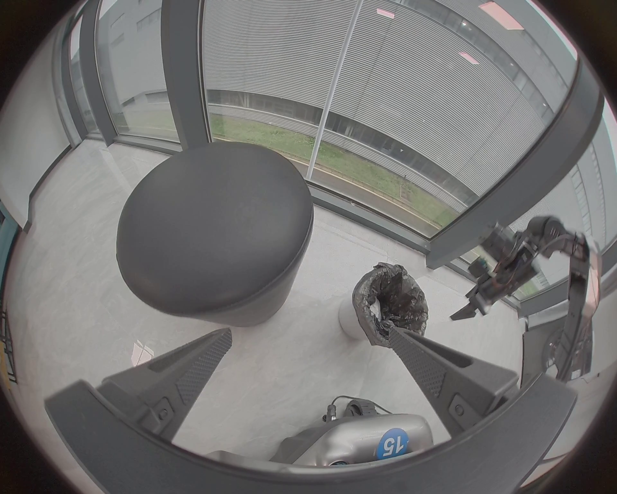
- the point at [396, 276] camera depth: 46.3 centimetres
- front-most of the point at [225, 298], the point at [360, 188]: the point at [225, 298]
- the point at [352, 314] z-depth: 48.8 centimetres
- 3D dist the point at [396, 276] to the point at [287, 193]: 40.7 centimetres
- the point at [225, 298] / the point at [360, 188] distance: 75.5 centimetres
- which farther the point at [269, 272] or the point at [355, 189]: the point at [355, 189]
